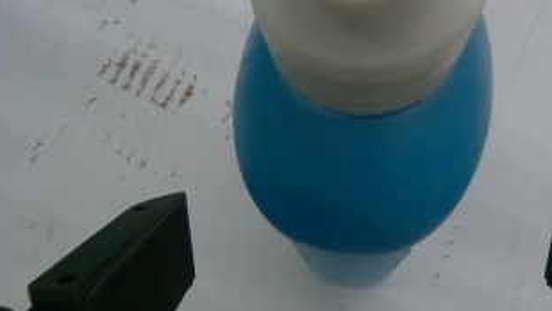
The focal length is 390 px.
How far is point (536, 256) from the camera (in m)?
0.220
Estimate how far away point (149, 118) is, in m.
0.259
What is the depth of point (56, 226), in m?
0.241
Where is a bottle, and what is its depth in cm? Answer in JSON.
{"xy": [365, 84], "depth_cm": 5.0}
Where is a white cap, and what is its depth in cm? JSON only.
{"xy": [367, 29], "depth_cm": 4.3}
